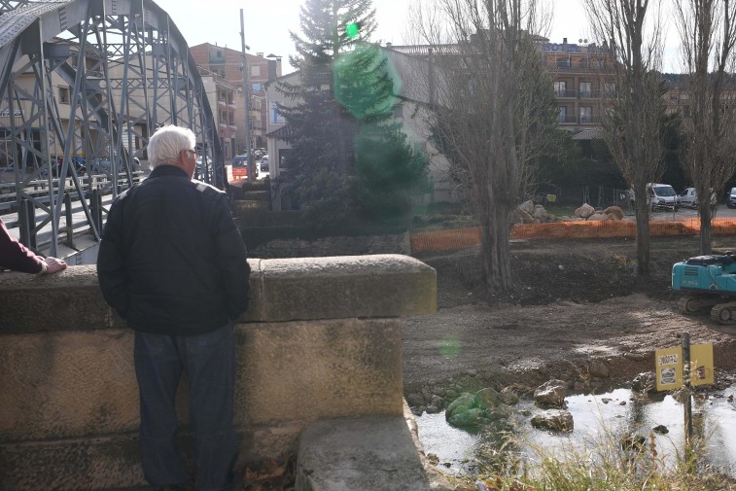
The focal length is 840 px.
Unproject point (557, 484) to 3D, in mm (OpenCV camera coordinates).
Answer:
(748, 944, 3234)

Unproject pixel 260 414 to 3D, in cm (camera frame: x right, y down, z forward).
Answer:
(-52, 82, 406)

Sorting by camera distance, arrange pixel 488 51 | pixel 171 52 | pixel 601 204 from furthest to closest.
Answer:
pixel 601 204
pixel 171 52
pixel 488 51

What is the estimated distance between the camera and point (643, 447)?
4.64 meters

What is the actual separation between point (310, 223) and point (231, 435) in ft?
84.2

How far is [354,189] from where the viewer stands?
2910 centimetres

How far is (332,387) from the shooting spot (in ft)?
13.3

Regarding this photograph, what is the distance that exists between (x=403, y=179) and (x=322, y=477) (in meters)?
26.4

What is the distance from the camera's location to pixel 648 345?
599 inches

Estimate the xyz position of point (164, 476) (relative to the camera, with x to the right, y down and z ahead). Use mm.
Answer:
(-898, 1027, 3757)

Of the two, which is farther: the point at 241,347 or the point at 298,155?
the point at 298,155

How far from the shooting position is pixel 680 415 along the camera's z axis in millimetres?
12163

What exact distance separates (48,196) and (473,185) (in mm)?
9975

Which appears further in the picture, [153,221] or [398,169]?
[398,169]

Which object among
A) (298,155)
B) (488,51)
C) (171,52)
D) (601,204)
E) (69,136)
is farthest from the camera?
(601,204)

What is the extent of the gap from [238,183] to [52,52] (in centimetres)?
2781

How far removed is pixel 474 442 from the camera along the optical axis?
10678 millimetres

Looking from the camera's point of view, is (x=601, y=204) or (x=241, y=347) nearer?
(x=241, y=347)

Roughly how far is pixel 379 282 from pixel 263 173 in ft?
210

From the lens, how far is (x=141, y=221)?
3689 mm

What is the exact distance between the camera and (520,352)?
49.2 ft

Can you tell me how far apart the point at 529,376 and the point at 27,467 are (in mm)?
10760

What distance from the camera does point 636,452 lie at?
13.9ft
